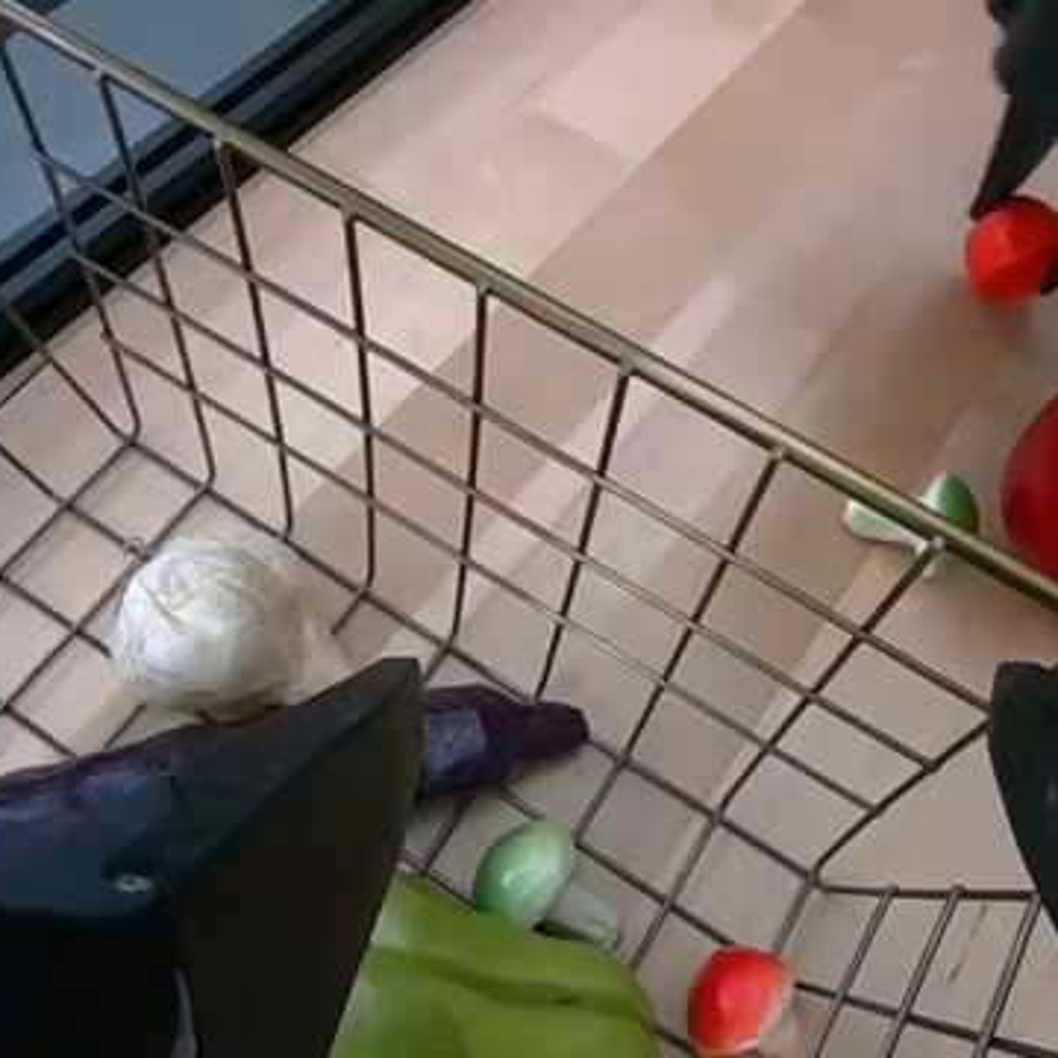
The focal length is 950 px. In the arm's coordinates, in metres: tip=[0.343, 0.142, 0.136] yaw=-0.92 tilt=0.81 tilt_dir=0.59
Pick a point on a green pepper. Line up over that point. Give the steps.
Green pepper: pixel (501, 985)
Where the gripper would land: (629, 871)
Error right in the picture ~ -0.028 m
Error up in the picture ~ -0.028 m
Picture right, in the arm's axes = (cos(yaw), sin(yaw)) = (cos(-0.92), sin(-0.92)) = (0.606, -0.796)
Picture up, in the arm's axes = (-sin(yaw), cos(yaw)) = (0.796, 0.606)
Move = error right * picture right + error up * picture up = -0.028 * (0.606, -0.796) + (-0.028) * (0.796, 0.606) = (-0.039, 0.005) m
Goal = tip + move = (0.343, 0.142) + (-0.039, 0.005) = (0.304, 0.147) m
Length of the move = sqrt((-0.039)**2 + 0.005**2) = 0.039 m
Lined up already (within 0.02 m)? 0.039 >= 0.02, so no
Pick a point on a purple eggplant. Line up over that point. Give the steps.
Purple eggplant: pixel (471, 733)
Where the gripper would land: (629, 871)
Error right in the picture ~ -0.039 m
Error up in the picture ~ 0.027 m
Picture right, in the arm's axes = (cos(yaw), sin(yaw)) = (cos(-0.92), sin(-0.92)) = (0.606, -0.796)
Picture up, in the arm's axes = (-sin(yaw), cos(yaw)) = (0.796, 0.606)
Move = error right * picture right + error up * picture up = -0.039 * (0.606, -0.796) + 0.027 * (0.796, 0.606) = (-0.002, 0.047) m
Goal = tip + move = (0.343, 0.142) + (-0.002, 0.047) = (0.341, 0.189) m
Length of the move = sqrt((-0.002)**2 + 0.047**2) = 0.047 m
Lined up already (within 0.02 m)? 0.047 >= 0.02, so no
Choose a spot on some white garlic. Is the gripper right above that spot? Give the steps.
White garlic: pixel (218, 621)
Where the gripper would land: (629, 871)
Error right in the picture ~ -0.097 m
Error up in the picture ~ 0.048 m
Picture right, in the arm's axes = (cos(yaw), sin(yaw)) = (cos(-0.92), sin(-0.92)) = (0.606, -0.796)
Picture up, in the arm's axes = (-sin(yaw), cos(yaw)) = (0.796, 0.606)
Move = error right * picture right + error up * picture up = -0.097 * (0.606, -0.796) + 0.048 * (0.796, 0.606) = (-0.021, 0.106) m
Goal = tip + move = (0.343, 0.142) + (-0.021, 0.106) = (0.322, 0.248) m
Length of the move = sqrt((-0.021)**2 + 0.106**2) = 0.108 m
Lined up (within 0.02 m)? 0.108 >= 0.02, so no
